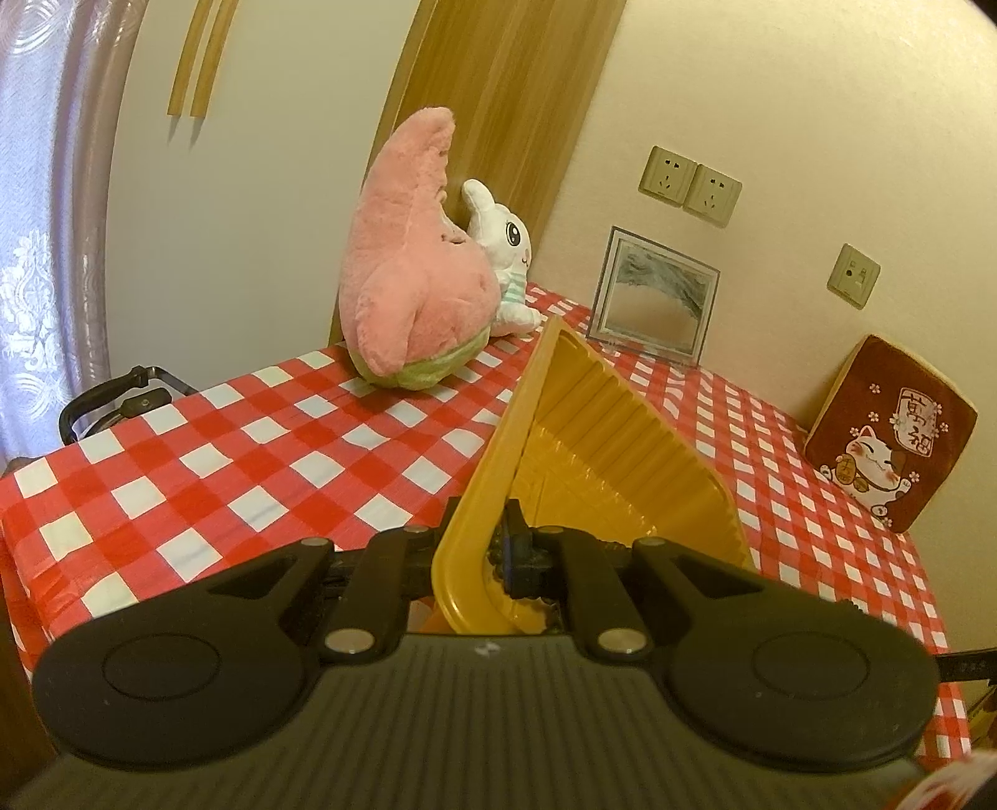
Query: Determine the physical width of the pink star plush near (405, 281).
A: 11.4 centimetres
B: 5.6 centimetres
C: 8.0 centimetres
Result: A
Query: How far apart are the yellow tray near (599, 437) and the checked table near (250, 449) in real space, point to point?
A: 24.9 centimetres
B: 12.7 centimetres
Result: A
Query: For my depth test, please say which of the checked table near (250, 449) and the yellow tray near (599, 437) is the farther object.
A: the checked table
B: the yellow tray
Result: B
